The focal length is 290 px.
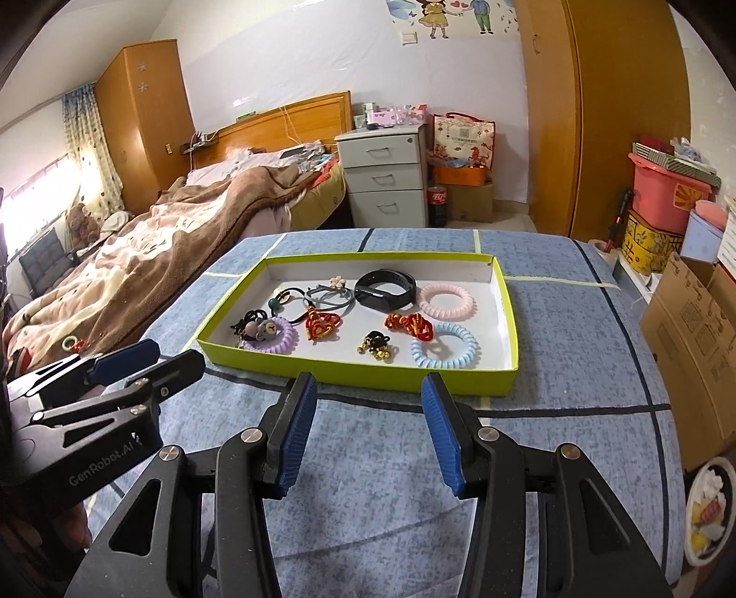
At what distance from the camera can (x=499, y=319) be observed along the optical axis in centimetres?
24.1

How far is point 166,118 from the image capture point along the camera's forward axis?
1536 mm

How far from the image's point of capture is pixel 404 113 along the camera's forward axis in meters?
1.32

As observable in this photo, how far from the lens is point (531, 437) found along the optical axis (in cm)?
15.4

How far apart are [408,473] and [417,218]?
1.36 meters

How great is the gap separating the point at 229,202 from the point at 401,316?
826mm

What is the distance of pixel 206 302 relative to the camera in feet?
1.13

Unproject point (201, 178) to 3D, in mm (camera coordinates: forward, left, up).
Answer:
(1656, 1177, 865)

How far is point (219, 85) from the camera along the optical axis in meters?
1.56

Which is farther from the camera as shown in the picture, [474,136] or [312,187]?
[474,136]

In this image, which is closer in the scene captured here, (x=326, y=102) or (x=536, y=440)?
(x=536, y=440)

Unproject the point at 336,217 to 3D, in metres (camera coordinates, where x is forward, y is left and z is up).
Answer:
(1.537, 0.174, 0.453)

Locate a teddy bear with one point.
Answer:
(83,219)

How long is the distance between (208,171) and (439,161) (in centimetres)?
154.8

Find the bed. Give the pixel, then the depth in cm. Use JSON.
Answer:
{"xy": [183, 238], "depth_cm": 72.4}

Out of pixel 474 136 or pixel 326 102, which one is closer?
pixel 474 136

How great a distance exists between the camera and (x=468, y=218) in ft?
5.05

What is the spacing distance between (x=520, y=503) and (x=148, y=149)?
2525mm

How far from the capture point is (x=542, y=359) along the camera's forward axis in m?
0.20
